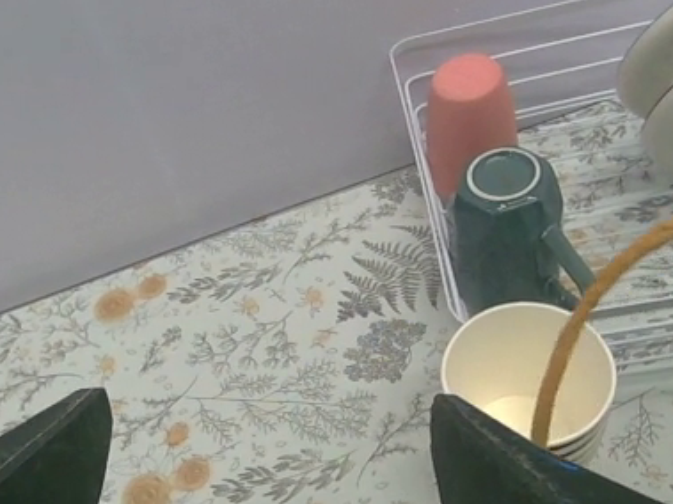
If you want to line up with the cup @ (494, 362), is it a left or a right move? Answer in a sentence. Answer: Relative to my fingers, the cup @ (494, 362) is on my right.
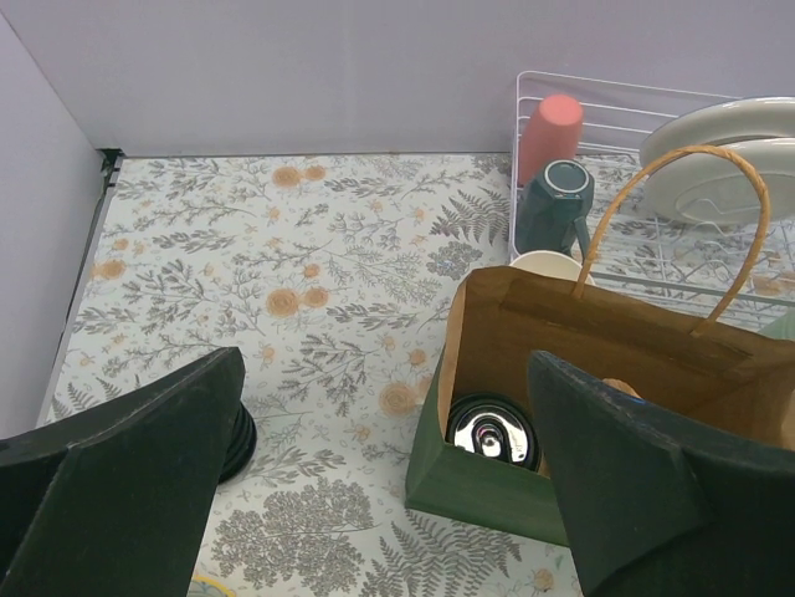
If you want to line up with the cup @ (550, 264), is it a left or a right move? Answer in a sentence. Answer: Relative to my fingers, the cup @ (550, 264) is on my right.
